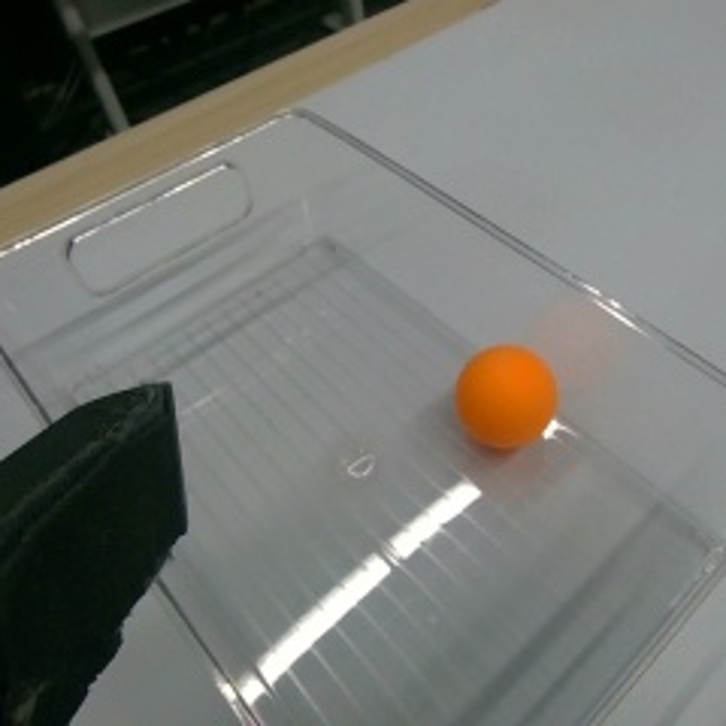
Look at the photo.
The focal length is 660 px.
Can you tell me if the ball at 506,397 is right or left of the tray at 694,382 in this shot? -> Left.
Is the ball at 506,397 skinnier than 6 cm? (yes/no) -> Yes.
